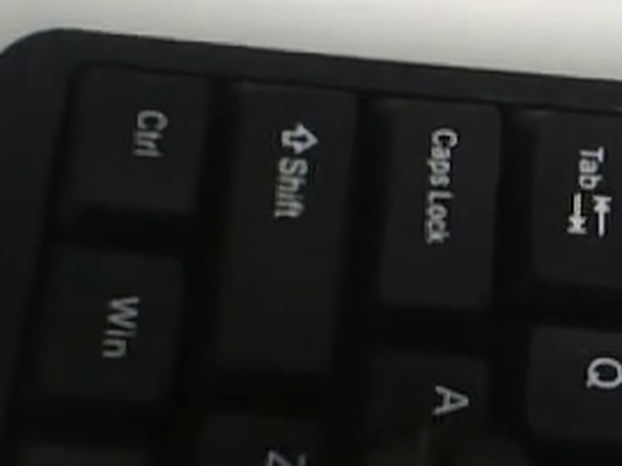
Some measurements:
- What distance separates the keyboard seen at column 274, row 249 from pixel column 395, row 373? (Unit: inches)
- 0.8 inches
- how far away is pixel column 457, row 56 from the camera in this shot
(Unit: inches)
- 6.8 inches
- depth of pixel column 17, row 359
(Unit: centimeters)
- 14.0 centimeters
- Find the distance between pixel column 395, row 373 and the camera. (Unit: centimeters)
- 13.6 centimeters
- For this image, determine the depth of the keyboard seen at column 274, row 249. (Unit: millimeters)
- 141 millimeters
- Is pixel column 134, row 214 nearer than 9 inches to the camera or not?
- yes
